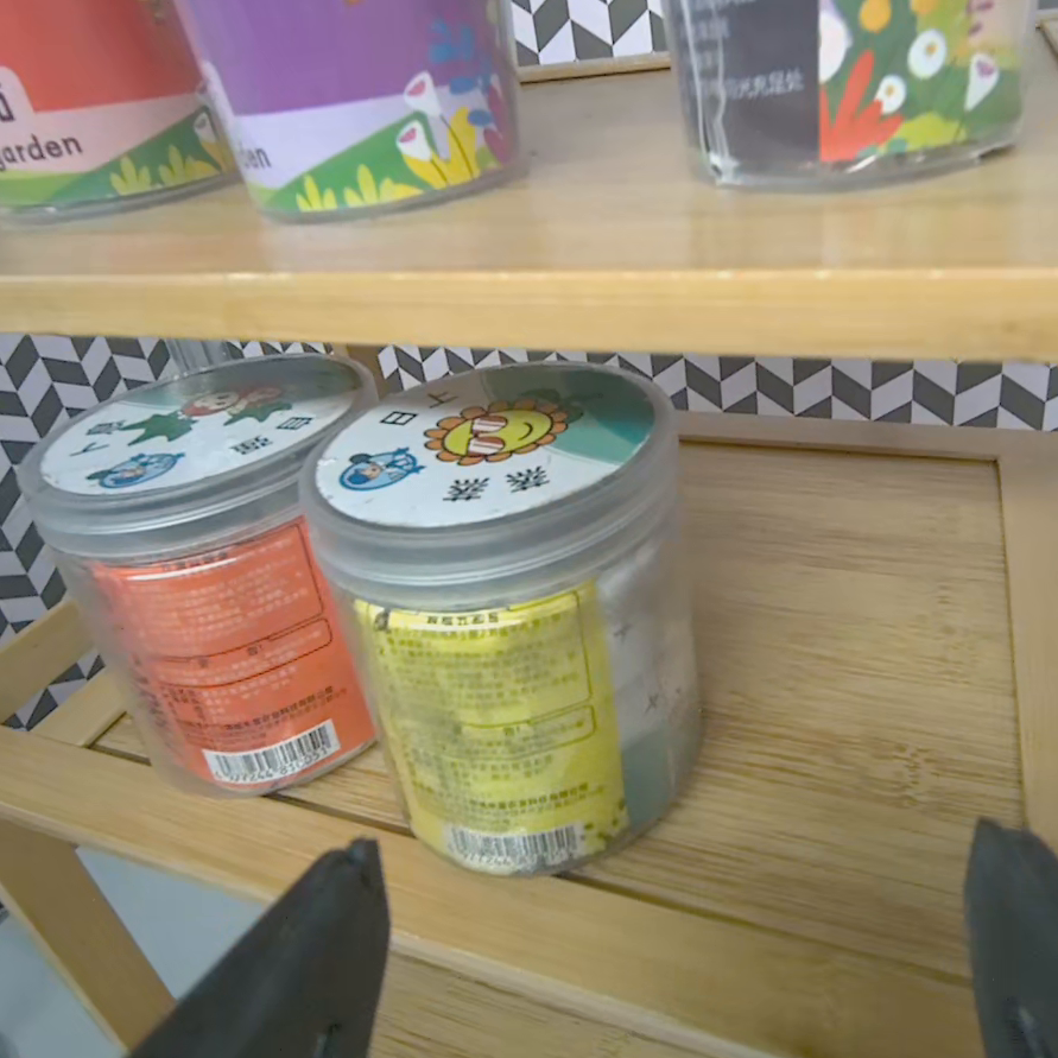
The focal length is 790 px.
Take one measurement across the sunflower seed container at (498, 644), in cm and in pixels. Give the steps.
Physical size ≈ 7.3 cm
Opposite edges: (355, 634), (691, 604)
Size in pixels = √((691 − 355)² + (634 − 604)²) = 337 px
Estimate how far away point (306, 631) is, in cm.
19.7
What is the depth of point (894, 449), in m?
0.314
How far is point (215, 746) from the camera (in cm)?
20.0
